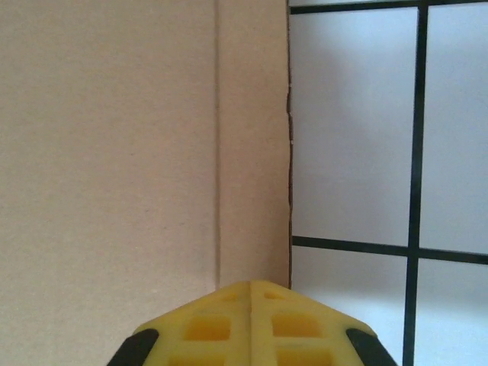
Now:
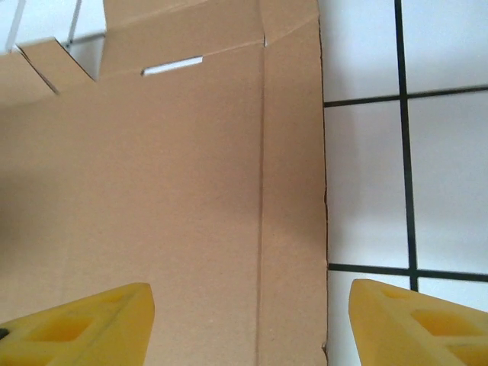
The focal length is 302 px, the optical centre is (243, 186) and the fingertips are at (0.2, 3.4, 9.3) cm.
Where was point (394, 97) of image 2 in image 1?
[409, 3]
